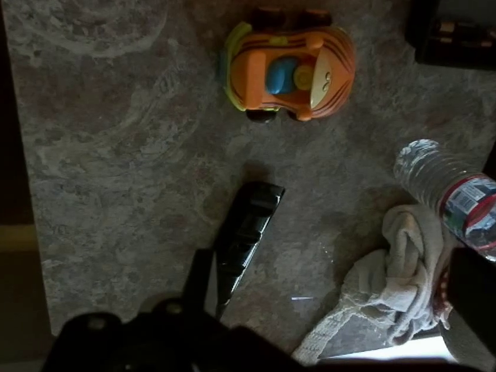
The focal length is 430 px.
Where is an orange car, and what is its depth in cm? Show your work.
Position in the image: (286, 68)
Edges: (219, 65), (354, 65)
Size in pixels = 354 − 219 = 135 px
Physical size ≈ 11.7 cm
Distance from the camera = focal length × physical size / size in pixels = 430 × 11.7 / 135 = 37.3 cm
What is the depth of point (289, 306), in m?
0.596
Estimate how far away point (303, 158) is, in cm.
47.5
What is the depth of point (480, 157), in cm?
54.7
